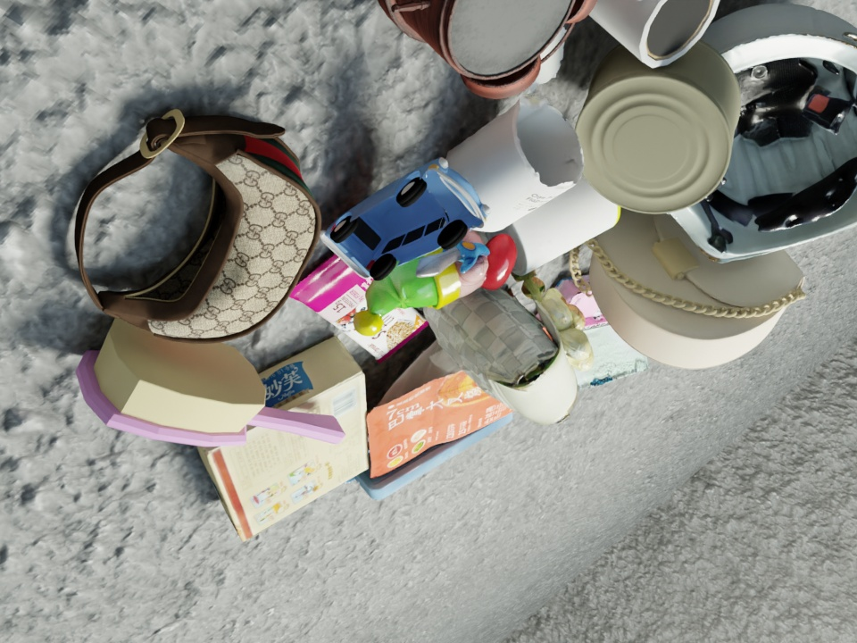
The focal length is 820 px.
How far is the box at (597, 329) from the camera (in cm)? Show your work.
Edges: (567, 276), (593, 386)
Real size ≈ 14.8 cm
Apparent size = sqrt((593 - 567)^2 + (386 - 276)^2) = 113 px
Depth = focal length * real size / apparent size = 820 * 14.8 / 113 = 107.4 cm
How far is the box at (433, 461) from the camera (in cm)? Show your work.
Edges: (356, 481), (513, 418)
Real size ≈ 20.7 cm
Apparent size = sqrt((513 - 356)^2 + (481 - 418)^2) = 169 px
Depth = focal length * real size / apparent size = 820 * 20.7 / 169 = 100.4 cm
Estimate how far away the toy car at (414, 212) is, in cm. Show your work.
Edges: (346, 263), (471, 185)
Real size ≈ 11.0 cm
Apparent size = sqrt((471 - 346)^2 + (263 - 185)^2) = 147 px
Depth = focal length * real size / apparent size = 820 * 11.0 / 147 = 61.4 cm
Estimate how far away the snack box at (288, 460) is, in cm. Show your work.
Edges: (206, 470), (365, 377)
Real size ≈ 18.1 cm
Apparent size = sqrt((365 - 206)^2 + (470 - 377)^2) = 184 px
Depth = focal length * real size / apparent size = 820 * 18.1 / 184 = 80.7 cm
